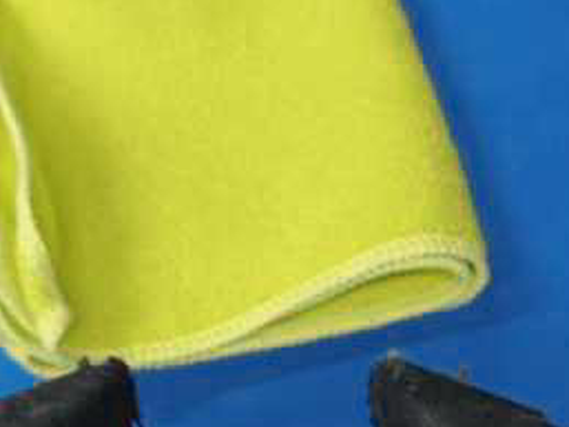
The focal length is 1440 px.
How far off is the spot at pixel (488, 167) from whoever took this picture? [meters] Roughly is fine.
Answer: It's about 0.40 m away.
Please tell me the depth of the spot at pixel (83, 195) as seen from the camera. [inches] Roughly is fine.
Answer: Depth: 15 in.
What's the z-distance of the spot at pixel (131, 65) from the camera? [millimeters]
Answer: Approximately 426 mm.
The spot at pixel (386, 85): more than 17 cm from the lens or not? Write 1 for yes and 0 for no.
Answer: 1
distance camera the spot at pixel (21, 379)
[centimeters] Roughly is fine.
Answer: Approximately 37 cm.
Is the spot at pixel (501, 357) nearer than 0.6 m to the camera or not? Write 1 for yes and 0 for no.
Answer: 1
